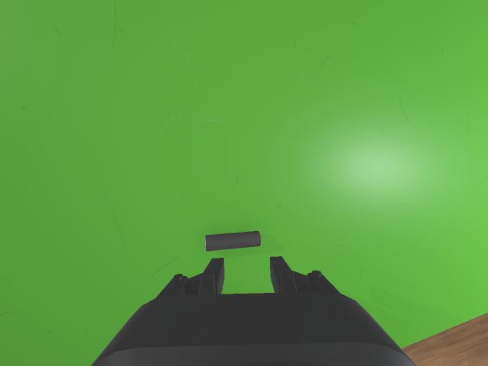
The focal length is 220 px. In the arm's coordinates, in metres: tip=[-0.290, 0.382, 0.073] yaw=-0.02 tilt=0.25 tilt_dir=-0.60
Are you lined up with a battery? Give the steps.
Battery: at (232, 240)
Where the gripper would land: (233, 236)
Error right in the picture ~ -0.001 m
Error up in the picture ~ -0.003 m
Picture right, in the arm's axes = (cos(yaw), sin(yaw)) = (cos(-0.02), sin(-0.02)) = (1.000, -0.020)
Picture up, in the arm's axes = (-sin(yaw), cos(yaw)) = (0.020, 1.000)
Move = error right * picture right + error up * picture up = -0.001 * (1.000, -0.020) + (-0.003) * (0.020, 1.000) = (-0.001, -0.003) m
New position = tip + move = (-0.290, 0.382) + (-0.001, -0.003) = (-0.291, 0.379) m
Distance to move = sqrt((-0.001)**2 + (-0.003)**2) = 0.003 m
Lined up (within 0.02 m)? 0.003 < 0.02, so yes
